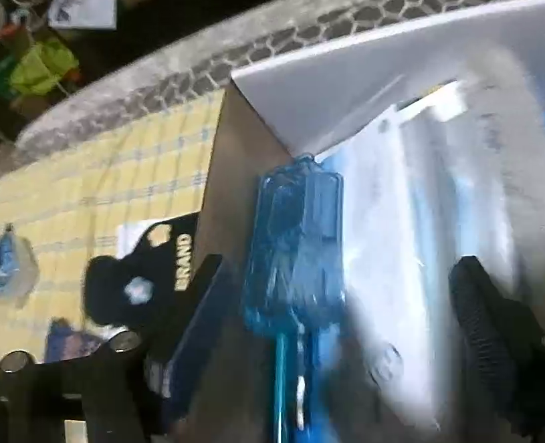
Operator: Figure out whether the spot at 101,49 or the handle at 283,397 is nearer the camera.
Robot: The handle at 283,397.
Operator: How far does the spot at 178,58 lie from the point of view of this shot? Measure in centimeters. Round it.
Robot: 47cm.
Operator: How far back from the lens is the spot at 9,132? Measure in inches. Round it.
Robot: 50in.
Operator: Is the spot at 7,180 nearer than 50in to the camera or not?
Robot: Yes.
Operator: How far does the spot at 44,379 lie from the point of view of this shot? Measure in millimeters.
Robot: 78mm.
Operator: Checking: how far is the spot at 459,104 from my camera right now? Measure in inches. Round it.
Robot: 7in.
